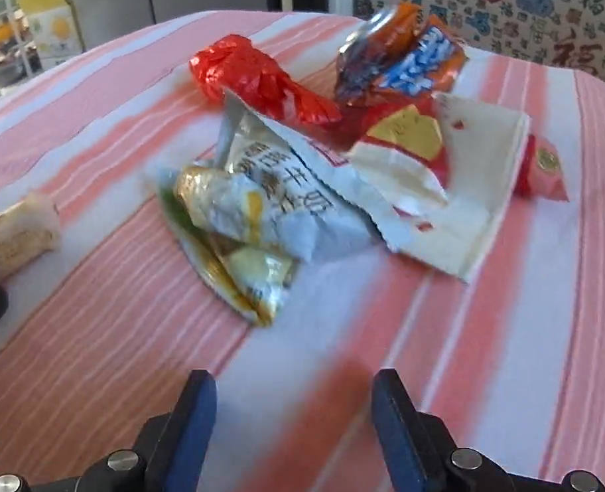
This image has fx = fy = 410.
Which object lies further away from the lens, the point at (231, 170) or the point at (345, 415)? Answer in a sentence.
The point at (231, 170) is the more distant one.
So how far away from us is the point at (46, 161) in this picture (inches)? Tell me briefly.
8.6 inches.
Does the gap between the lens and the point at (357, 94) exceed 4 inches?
yes
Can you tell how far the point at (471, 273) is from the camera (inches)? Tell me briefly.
5.8 inches from the camera.
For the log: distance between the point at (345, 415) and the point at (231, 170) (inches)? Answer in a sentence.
The distance is about 3.4 inches.
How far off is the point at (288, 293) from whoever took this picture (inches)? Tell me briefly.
Approximately 5.7 inches.
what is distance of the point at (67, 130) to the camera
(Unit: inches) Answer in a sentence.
I'd estimate 9.5 inches.
